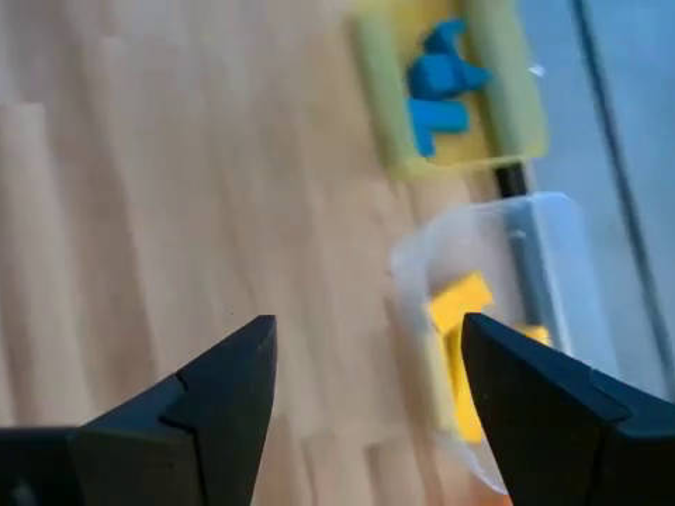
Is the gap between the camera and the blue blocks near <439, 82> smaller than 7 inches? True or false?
False.
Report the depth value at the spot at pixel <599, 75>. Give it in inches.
70.2
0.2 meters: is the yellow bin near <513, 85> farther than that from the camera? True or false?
True.
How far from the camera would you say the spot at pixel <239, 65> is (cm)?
36.7
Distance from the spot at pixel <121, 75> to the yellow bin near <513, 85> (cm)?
32.8
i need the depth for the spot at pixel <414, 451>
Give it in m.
0.375
